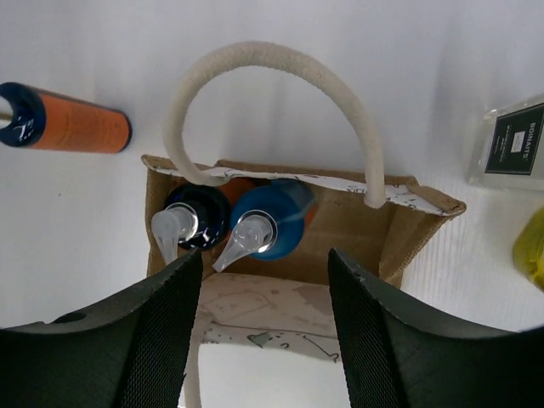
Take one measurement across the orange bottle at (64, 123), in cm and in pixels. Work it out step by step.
Real size: about 5.1 cm
Endpoints: (62, 150), (67, 96)
Size in pixels = sqrt((67 - 62)^2 + (150 - 96)^2) = 54 px
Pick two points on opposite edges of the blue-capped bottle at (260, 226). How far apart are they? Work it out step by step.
Real size: about 5.3 cm
Endpoints: (231, 216), (299, 240)
Size in pixels = sqrt((299 - 231)^2 + (240 - 216)^2) = 72 px
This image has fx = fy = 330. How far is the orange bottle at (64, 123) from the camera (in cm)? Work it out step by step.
Depth = focal length * real size / size in pixels = 330 * 5.1 / 54 = 31.2 cm
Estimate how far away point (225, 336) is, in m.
0.243
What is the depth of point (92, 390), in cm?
6.0
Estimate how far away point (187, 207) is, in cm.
23.2
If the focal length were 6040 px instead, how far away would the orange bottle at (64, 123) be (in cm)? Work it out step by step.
Depth = focal length * real size / size in pixels = 6040 * 5.1 / 54 = 570.4 cm
